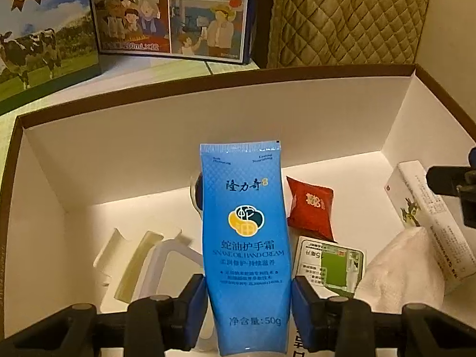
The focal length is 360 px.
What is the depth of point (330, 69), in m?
0.273
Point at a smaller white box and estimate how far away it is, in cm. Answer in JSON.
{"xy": [418, 206], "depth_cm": 29.6}
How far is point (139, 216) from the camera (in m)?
0.307
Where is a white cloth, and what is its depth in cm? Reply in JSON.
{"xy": [405, 273], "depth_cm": 22.4}
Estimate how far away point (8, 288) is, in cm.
15.1
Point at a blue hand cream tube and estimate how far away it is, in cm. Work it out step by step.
Pixel: (245, 243)
Endpoints: (203, 251), (288, 245)
Size in the image = √((288 - 203)² + (251 - 245)²) = 85 px
True size ≈ 4.0 cm
Depth = focal length · true size / size in the image = 360 · 4.0 / 85 = 16.9 cm
